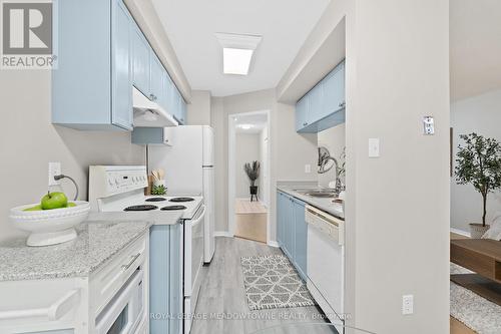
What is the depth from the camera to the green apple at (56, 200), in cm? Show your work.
Edges: (40, 202), (67, 198)
True span across the view ≈ 12.0 cm
Span in pixels = sqrt((67 - 40)^2 + (202 - 198)^2) = 27 px
Focal length ≈ 240 px
Depth = focal length * true span / span in pixels = 240 * 12.0 / 27 = 106.7 cm
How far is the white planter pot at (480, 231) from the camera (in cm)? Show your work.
Edges: (469, 226), (489, 226)
True span across the view ≈ 32.4 cm
Span in pixels = 489 - 469 = 20 px
Depth = focal length * true span / span in pixels = 240 * 32.4 / 20 = 388.8 cm
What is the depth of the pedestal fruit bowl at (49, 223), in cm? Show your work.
Edges: (9, 216), (90, 210)
True span across the view ≈ 32.8 cm
Span in pixels = sqrt((90 - 9)^2 + (216 - 210)^2) = 81 px
Depth = focal length * true span / span in pixels = 240 * 32.8 / 81 = 97.2 cm
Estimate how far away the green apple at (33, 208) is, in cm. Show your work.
Edges: (23, 210), (41, 206)
True span across the view ≈ 8.0 cm
Span in pixels = sqrt((41 - 23)^2 + (210 - 206)^2) = 18 px
Depth = focal length * true span / span in pixels = 240 * 8.0 / 18 = 106.7 cm
